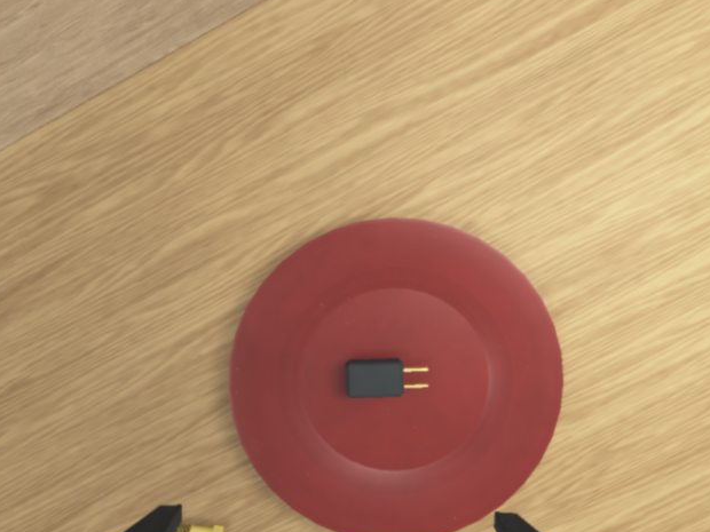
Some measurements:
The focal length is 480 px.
Q1. i need the depth for the charger at (x=378, y=378)
Answer in inches.
A1. 14.1

Q2. Quick check: how far is the point at (x=678, y=485) from the charger at (x=378, y=378)? Answer in inches.
A2. 10.3

Q3. Camera distance of the point at (x=355, y=465)? Answer in inches.
A3. 15.0

Q4. Depth reading at the point at (x=678, y=485)? Answer in inches.
A4. 15.3

